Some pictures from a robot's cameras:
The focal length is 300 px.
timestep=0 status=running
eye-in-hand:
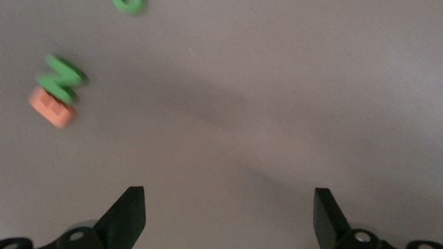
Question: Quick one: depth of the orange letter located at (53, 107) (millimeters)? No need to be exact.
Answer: roughly 260 mm

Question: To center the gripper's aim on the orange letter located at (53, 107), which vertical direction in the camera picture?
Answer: up

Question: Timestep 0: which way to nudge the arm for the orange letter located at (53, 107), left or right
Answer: left

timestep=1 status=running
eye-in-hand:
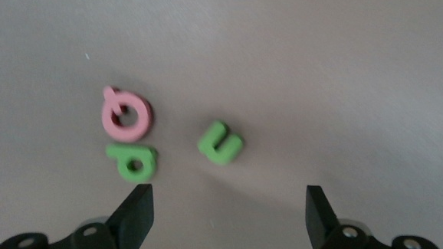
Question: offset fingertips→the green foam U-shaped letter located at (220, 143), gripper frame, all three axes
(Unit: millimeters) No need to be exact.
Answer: left 8 mm; up 23 mm; forward 46 mm

